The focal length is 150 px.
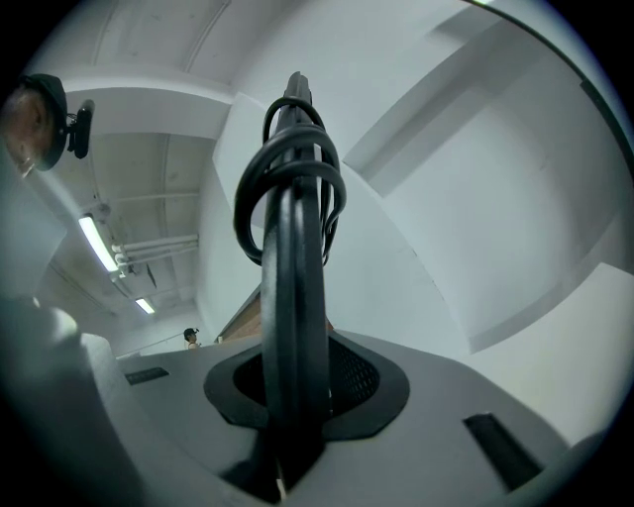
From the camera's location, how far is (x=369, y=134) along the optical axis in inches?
14.78

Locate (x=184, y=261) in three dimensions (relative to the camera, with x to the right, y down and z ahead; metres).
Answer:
(-2.722, 0.162, 2.476)

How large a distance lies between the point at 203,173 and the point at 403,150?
2155 millimetres

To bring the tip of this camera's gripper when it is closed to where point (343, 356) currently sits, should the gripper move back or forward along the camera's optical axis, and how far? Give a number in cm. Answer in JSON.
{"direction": "back", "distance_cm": 2.7}

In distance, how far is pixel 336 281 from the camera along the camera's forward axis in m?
0.521

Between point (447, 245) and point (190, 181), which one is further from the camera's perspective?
point (190, 181)

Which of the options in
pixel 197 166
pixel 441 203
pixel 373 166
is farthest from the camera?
pixel 197 166

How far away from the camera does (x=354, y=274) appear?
18.45 inches

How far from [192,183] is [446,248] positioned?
248.9 centimetres

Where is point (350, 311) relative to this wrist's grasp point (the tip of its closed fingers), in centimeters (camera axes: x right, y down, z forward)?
(12.5, 15.3, 40.3)

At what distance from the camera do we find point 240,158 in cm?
49.2

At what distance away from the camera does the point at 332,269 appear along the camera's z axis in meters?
0.522

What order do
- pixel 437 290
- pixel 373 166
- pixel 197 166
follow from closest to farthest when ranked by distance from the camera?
pixel 437 290 < pixel 373 166 < pixel 197 166

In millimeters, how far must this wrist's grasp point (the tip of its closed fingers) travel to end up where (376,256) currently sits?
353

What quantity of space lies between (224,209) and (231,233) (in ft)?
0.827

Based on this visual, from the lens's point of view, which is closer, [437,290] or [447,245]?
[437,290]

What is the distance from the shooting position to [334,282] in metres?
0.527

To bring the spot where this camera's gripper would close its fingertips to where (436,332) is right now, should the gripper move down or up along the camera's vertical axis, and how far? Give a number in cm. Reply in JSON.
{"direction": "down", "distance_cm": 16.9}

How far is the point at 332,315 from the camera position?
571mm

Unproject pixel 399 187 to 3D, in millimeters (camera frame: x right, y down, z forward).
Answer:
(306, -247, 487)

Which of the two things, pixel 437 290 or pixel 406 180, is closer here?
pixel 437 290

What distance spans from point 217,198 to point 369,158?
1414 millimetres

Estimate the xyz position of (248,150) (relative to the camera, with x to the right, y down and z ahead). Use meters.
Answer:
(-0.251, -0.378, 0.450)

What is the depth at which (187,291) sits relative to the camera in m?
3.307

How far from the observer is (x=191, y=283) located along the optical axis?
3.206 m

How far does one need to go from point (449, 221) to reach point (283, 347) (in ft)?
1.967

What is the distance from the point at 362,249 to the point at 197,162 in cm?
209.6
